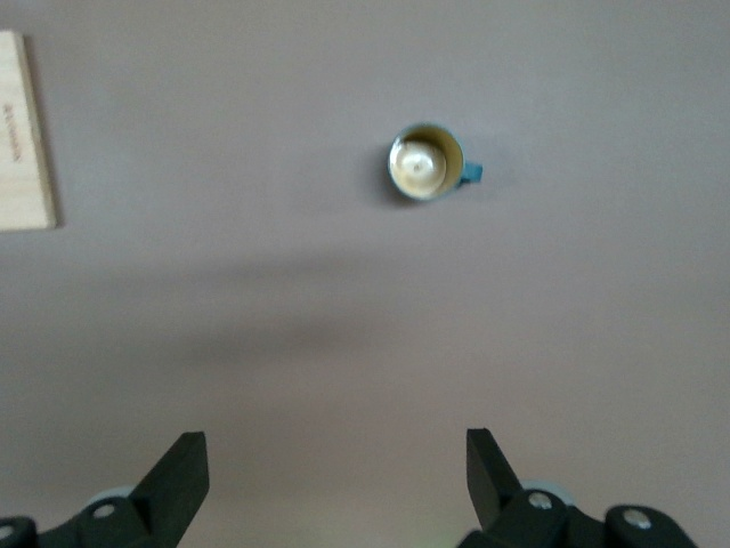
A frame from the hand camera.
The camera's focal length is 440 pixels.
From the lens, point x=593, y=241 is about 574 millimeters away.
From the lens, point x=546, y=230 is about 573 millimeters away.
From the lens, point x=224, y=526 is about 661 millimeters away.
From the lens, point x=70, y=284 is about 602 millimeters away.
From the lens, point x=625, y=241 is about 573 millimeters away.
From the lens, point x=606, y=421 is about 617 millimeters away.
